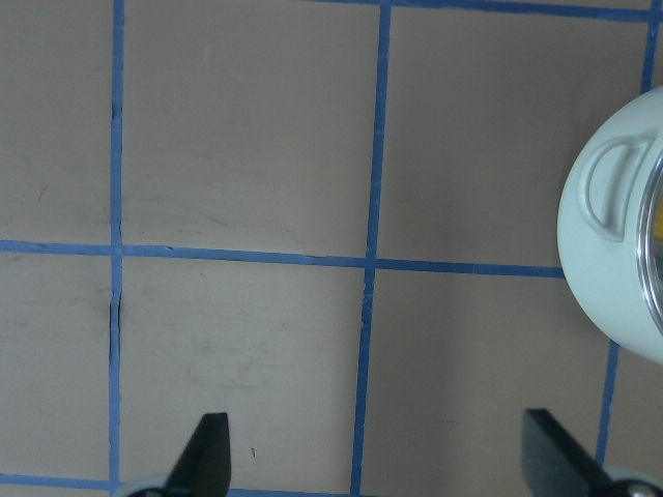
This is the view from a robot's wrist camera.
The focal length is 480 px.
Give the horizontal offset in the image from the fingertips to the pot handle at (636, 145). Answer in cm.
20.1 centimeters right or so.

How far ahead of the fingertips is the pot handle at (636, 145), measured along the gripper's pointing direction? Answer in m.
0.188 meters or so.

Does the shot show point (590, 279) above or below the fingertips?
In the shot, point (590, 279) is above the fingertips.

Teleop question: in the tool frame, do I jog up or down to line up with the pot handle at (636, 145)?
Shift up.

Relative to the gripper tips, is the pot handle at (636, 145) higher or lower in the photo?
In the photo, the pot handle at (636, 145) appears higher than the gripper tips.

